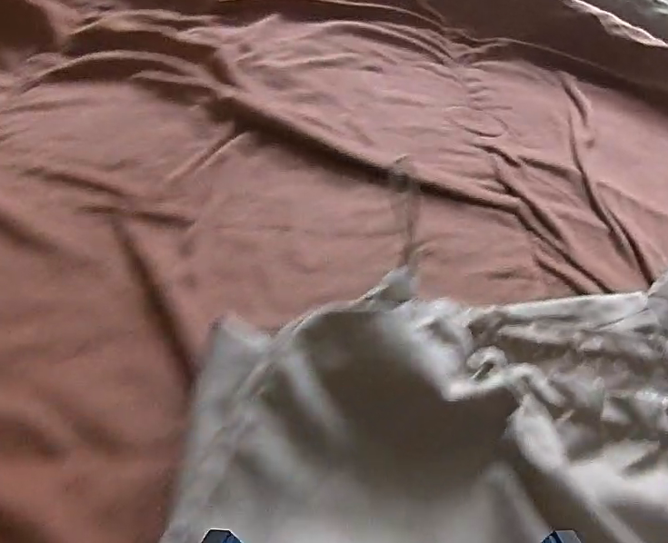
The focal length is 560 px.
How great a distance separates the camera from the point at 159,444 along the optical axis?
0.204 metres

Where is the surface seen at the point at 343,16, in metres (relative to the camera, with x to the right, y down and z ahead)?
(0.005, -0.293, 0.591)

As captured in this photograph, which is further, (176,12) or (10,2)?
(176,12)

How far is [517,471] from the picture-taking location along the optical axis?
20.8 cm

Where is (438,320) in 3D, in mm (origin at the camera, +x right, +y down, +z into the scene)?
(45, 21, 237)

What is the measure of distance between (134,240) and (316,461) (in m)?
0.163

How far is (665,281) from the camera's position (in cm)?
30.0

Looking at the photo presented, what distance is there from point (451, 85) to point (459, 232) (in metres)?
0.242

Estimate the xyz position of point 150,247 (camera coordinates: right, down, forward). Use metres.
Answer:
(-0.096, -0.015, 0.284)

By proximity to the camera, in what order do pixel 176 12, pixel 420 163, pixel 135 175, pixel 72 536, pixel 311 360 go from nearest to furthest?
pixel 72 536, pixel 311 360, pixel 135 175, pixel 420 163, pixel 176 12

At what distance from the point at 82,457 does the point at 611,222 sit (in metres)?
0.384

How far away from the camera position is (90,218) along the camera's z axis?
0.298 meters

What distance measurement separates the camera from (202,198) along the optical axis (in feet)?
1.065

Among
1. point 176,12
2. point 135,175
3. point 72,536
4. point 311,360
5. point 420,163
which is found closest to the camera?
point 72,536

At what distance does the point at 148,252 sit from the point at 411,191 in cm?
17.5

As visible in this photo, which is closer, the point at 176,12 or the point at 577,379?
the point at 577,379

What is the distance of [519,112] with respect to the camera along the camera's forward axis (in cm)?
51.1

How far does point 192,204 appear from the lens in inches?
12.59

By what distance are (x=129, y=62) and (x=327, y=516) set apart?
1.341 feet

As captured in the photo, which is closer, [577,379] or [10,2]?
[577,379]

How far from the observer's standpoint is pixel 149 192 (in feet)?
1.057

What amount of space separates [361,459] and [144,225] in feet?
0.588

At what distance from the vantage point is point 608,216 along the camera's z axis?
15.56 inches
